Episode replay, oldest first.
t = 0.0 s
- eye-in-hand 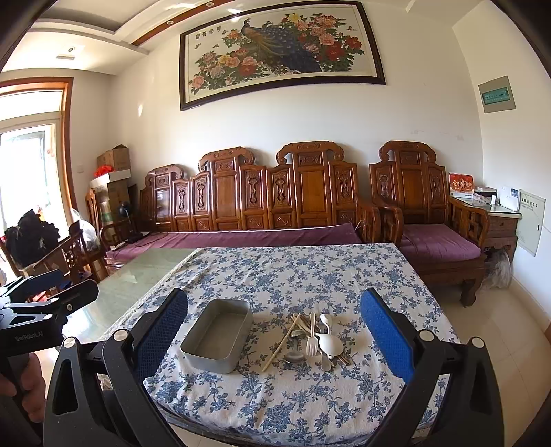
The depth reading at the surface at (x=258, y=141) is 5.3 ft.
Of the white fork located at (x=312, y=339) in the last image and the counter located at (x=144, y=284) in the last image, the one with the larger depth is the counter.
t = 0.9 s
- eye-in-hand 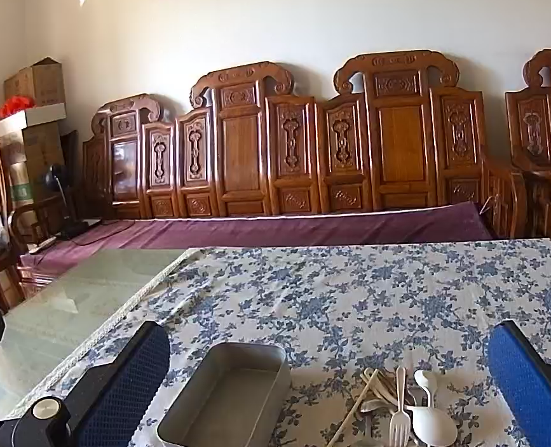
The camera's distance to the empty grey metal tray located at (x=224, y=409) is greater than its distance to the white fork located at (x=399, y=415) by 0.3 ft.
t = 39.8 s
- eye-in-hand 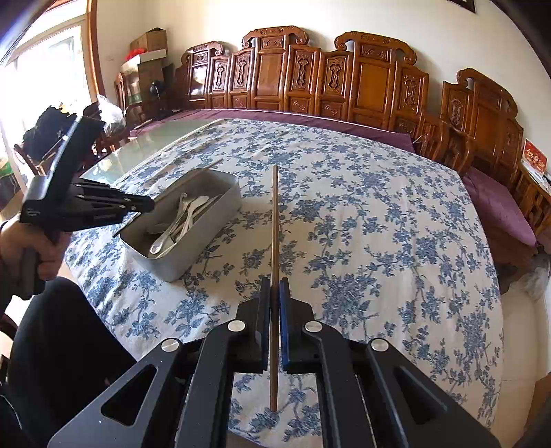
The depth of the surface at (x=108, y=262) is 1.0 ft.
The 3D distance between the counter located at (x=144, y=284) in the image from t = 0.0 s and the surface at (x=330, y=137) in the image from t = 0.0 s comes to 5.2 ft.
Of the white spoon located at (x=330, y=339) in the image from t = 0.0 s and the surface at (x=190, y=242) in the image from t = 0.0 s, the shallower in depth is the white spoon located at (x=330, y=339) in the image from t = 0.0 s.
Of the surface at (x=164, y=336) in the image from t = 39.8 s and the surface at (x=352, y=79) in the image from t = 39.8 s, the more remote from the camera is the surface at (x=352, y=79) in the image from t = 39.8 s.
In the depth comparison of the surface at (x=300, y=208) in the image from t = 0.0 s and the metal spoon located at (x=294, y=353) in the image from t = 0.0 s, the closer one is the metal spoon located at (x=294, y=353) in the image from t = 0.0 s.
